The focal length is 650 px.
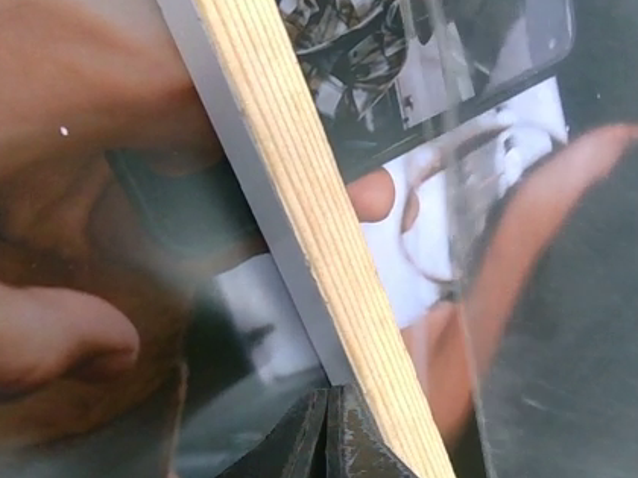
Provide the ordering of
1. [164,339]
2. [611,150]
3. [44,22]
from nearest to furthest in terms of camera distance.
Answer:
[44,22] → [164,339] → [611,150]

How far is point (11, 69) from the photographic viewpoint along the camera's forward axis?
0.131m

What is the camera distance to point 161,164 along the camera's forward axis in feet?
0.480

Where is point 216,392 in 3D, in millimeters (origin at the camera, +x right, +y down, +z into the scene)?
(-25, 38, 161)

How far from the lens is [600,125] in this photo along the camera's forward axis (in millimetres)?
204

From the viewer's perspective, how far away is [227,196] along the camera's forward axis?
15.4 cm

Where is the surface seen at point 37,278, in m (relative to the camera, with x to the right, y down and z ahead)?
(-0.058, 0.008, 0.139)

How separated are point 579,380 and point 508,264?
60mm

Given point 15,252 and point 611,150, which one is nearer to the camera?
point 15,252

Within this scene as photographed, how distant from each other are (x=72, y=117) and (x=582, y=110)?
5.75 inches

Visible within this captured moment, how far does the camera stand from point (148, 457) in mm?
156

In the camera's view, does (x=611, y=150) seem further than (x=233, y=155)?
Yes

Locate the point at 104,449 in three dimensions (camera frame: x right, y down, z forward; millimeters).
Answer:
(-50, 49, 151)

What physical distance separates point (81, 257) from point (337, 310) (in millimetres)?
56

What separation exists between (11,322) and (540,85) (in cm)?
15.1

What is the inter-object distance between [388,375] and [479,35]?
0.308 ft

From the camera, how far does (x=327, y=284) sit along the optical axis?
0.471 feet

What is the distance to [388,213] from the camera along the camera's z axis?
17.4cm

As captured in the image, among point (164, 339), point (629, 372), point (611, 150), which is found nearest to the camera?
point (164, 339)

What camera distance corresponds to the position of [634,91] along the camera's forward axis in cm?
20.8

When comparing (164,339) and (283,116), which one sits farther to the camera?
(164,339)

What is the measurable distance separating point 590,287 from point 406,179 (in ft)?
0.284

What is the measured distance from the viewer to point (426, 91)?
0.566 feet
